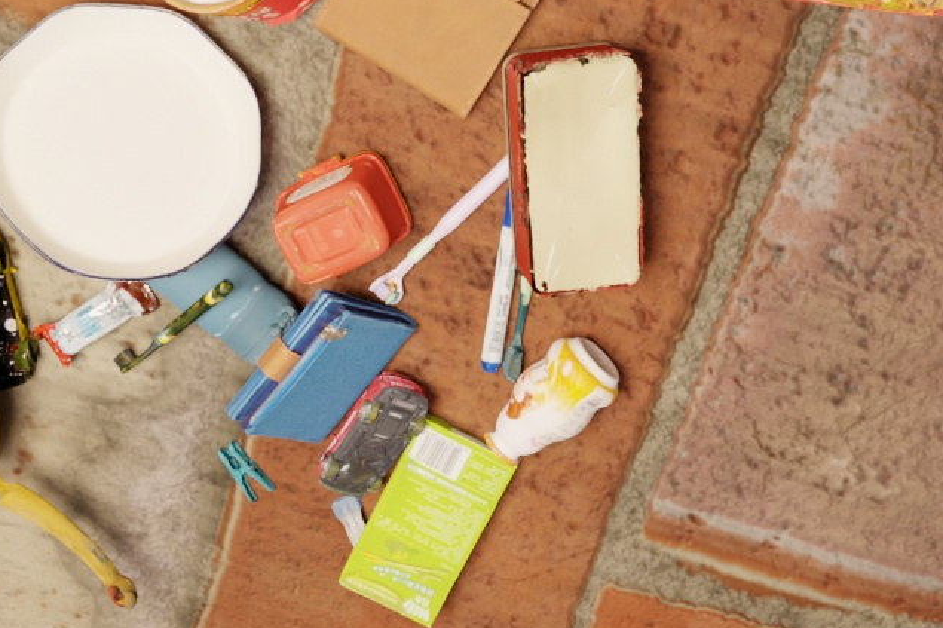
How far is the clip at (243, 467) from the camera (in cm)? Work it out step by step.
Edges: (221, 446), (257, 500)
Real size ≈ 5.4 cm
Apparent size = √((257 - 221)² + (500 - 446)²) = 65 px
Focal length ≈ 1360 px
Depth = focal length × real size / apparent size = 1360 × 5.4 / 65 = 113.0 cm
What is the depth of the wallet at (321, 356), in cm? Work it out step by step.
Edges: (372, 301), (256, 436)
Real size ≈ 13.7 cm
Apparent size = √((372 - 256)² + (436 - 301)²) = 178 px
Depth = focal length × real size / apparent size = 1360 × 13.7 / 178 = 104.7 cm
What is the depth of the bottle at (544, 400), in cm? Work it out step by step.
Edges: (498, 454), (603, 351)
Real size ≈ 11.2 cm
Apparent size = √((603 - 498)² + (454 - 351)²) = 147 px
Depth = focal length × real size / apparent size = 1360 × 11.2 / 147 = 103.6 cm
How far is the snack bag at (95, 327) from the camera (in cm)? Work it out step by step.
Edges: (49, 347), (149, 287)
Real size ≈ 9.4 cm
Apparent size = √((149 - 49)² + (347 - 287)²) = 117 px
Depth = focal length × real size / apparent size = 1360 × 9.4 / 117 = 109.3 cm
